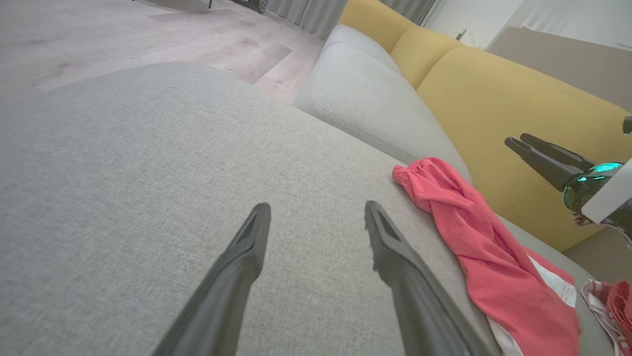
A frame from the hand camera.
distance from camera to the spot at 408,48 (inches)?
about 76.8 inches
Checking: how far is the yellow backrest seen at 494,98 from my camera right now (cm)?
about 83.2 centimetres
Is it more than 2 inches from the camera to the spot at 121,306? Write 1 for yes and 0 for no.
1
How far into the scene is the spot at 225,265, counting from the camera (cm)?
about 7.4 centimetres
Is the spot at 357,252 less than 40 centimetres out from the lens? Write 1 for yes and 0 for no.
1
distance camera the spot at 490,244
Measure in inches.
about 10.3 inches
